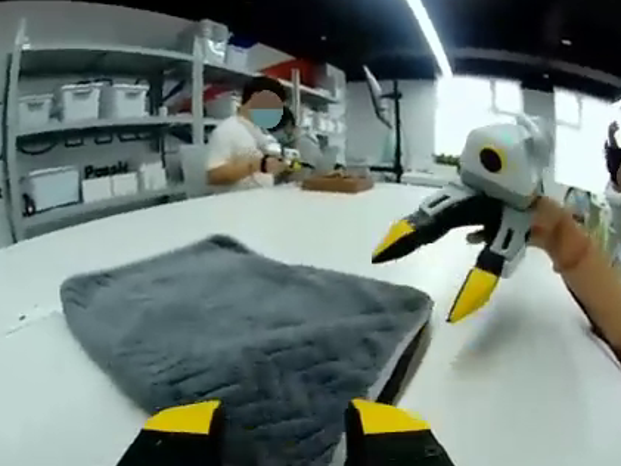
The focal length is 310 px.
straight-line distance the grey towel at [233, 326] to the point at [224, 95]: 315.9 cm
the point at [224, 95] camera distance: 290.7 cm
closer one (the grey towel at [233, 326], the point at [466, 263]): the grey towel at [233, 326]
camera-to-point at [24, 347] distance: 19.1 cm
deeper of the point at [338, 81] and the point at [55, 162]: the point at [338, 81]
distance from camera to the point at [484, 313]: 29.0 cm
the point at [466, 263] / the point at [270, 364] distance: 38.4 cm
